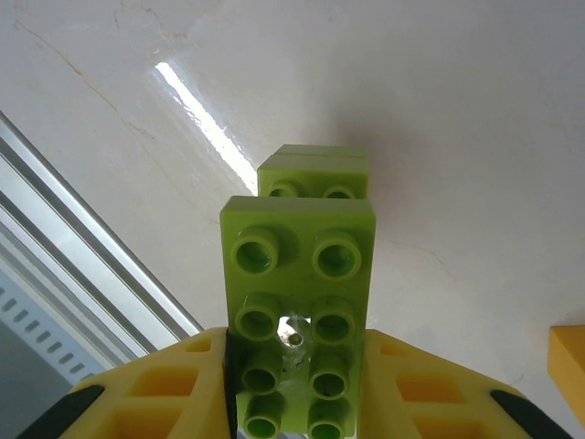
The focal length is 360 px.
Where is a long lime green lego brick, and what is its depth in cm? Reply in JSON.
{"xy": [293, 251], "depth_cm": 7.7}
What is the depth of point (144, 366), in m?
0.071
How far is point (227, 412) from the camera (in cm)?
6.9
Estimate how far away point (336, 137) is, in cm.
17.1
